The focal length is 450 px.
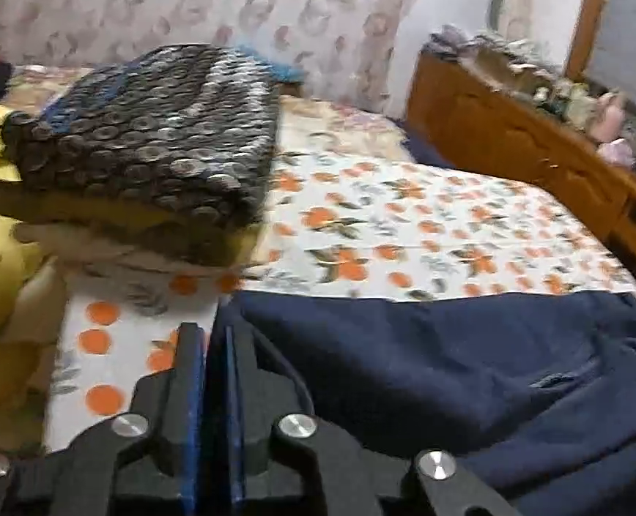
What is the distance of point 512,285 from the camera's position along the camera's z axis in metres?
0.424

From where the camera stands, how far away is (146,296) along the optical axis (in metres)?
0.272

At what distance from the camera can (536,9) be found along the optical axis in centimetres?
192.2

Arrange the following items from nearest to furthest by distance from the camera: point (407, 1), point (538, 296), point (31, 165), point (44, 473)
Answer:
1. point (44, 473)
2. point (31, 165)
3. point (538, 296)
4. point (407, 1)

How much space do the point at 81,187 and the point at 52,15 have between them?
6.543 ft

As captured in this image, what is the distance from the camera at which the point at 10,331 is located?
0.426 metres

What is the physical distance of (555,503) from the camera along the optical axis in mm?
206

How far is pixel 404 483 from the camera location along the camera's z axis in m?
0.074

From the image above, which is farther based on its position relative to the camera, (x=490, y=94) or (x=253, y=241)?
(x=490, y=94)

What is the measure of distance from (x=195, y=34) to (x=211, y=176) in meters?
1.975

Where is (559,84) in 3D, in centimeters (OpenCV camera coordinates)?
(117.9, -75.7, 178.9)

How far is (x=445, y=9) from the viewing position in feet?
7.177

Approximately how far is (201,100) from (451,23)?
240.2 cm

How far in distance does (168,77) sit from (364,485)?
0.416 meters

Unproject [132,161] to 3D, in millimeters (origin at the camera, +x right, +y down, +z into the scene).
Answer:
(-106, -56, 239)

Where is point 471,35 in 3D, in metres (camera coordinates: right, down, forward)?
(0.827, -1.074, 1.986)

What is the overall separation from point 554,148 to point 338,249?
1530mm

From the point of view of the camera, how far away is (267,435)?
0.078 meters

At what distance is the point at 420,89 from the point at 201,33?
1228 mm

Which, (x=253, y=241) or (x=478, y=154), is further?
(x=478, y=154)

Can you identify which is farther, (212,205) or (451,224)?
(451,224)

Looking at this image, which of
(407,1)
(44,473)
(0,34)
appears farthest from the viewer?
(407,1)

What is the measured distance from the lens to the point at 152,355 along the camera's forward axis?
0.777 feet
